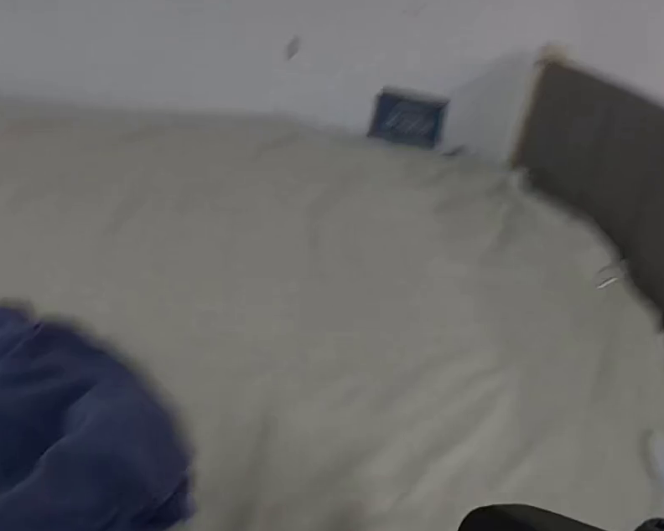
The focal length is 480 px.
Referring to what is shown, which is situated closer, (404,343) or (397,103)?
(404,343)

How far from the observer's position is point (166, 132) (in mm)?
870

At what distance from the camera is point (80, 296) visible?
42.1cm

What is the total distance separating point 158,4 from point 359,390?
973mm

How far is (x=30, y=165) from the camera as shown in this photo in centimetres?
63.4

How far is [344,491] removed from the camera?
332 millimetres

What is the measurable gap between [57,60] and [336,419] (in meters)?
1.084

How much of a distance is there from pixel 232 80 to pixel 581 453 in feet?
3.321

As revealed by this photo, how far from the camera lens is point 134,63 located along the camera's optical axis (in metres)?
1.003

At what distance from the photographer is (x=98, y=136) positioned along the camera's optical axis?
79.3cm

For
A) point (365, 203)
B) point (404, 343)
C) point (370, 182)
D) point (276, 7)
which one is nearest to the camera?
point (404, 343)

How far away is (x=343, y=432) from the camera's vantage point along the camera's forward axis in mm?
377

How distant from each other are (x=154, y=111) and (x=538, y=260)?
0.903 metres

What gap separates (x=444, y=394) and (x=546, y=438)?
0.112m

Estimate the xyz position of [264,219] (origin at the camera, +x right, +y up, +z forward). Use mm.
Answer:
(-90, 62, 640)

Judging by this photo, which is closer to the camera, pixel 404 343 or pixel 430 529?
pixel 430 529

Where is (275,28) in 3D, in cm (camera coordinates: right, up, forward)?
(-10.4, 54.5, 101.5)

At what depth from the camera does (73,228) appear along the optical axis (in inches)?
20.20

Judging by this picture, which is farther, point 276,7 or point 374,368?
point 276,7

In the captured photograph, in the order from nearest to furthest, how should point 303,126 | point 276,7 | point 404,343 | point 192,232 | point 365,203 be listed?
point 404,343, point 192,232, point 365,203, point 276,7, point 303,126

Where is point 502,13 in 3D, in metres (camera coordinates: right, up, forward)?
(0.453, 0.600, 1.047)

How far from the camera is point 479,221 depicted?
797 mm

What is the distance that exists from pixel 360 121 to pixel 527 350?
2.581ft
